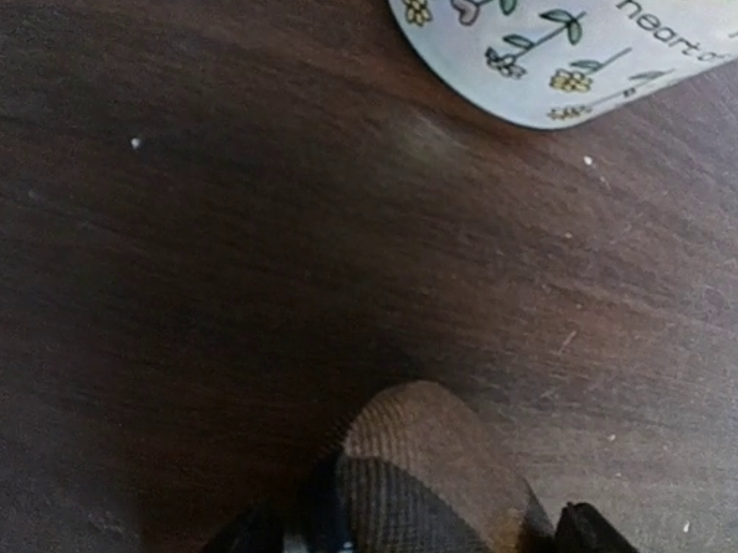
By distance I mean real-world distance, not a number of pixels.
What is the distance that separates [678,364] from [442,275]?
10.4 cm

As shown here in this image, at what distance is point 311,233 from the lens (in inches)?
4.53

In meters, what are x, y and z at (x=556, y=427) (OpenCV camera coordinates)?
(0.055, 0.045, 0.134)

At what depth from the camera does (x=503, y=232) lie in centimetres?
13.2

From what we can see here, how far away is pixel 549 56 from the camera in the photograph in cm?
9.4

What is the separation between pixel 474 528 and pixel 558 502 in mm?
74

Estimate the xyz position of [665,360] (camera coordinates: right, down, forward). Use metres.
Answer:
(0.105, 0.030, 0.152)

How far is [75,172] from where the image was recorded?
0.098 meters

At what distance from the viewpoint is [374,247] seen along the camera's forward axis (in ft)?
0.393

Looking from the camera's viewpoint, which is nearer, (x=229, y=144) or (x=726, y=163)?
(x=229, y=144)

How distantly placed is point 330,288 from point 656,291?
0.378 ft

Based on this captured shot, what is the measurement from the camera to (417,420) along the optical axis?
0.089m

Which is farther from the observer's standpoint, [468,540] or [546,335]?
[546,335]

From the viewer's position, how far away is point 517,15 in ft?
0.288

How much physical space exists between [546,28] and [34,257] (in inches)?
4.71

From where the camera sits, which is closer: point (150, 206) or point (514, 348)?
point (150, 206)

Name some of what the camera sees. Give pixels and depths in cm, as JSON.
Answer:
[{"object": "white flower-printed mug", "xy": [590, 15], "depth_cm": 7.7}, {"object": "tan striped oblong case", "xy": [414, 499], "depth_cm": 7.6}]

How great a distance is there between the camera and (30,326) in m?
0.093
